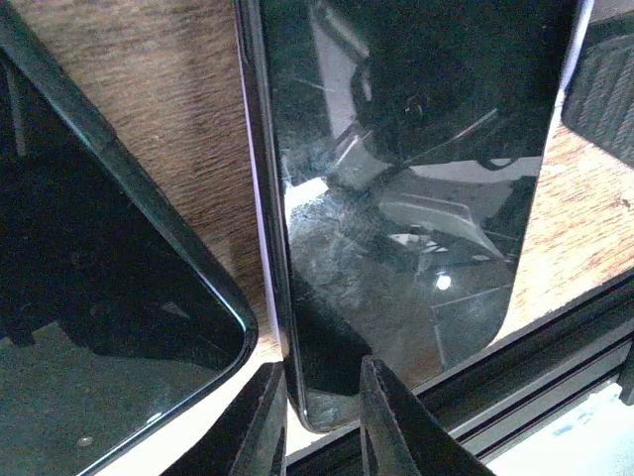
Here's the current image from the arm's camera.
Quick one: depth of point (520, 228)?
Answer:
10.9 centimetres
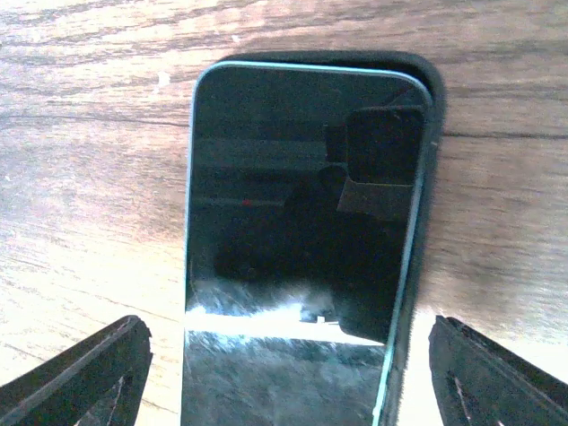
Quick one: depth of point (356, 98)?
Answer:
9.7 centimetres
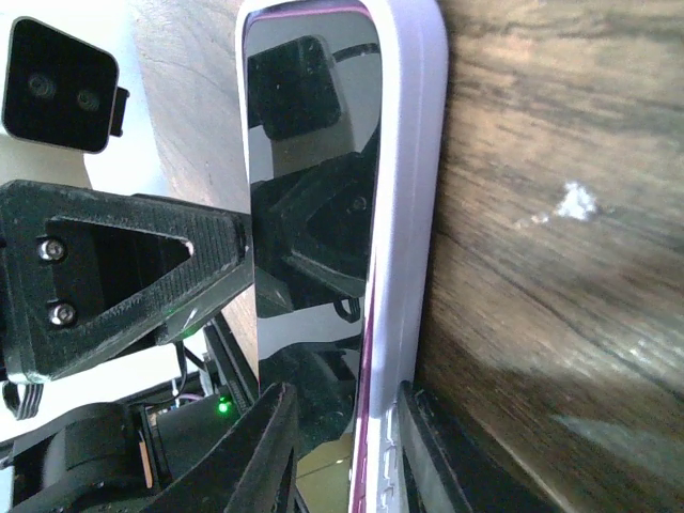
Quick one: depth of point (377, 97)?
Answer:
7.2 centimetres
